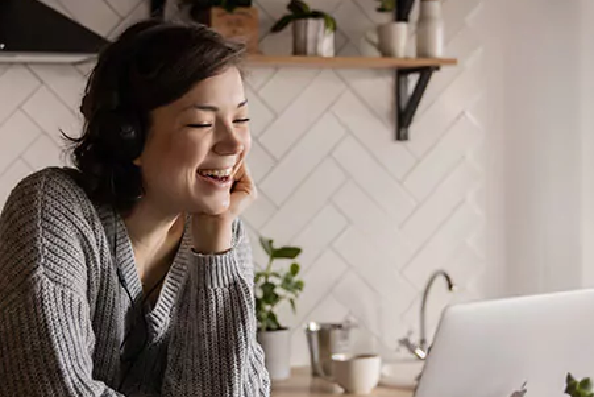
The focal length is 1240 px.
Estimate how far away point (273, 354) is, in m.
3.176
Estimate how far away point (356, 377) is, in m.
3.080
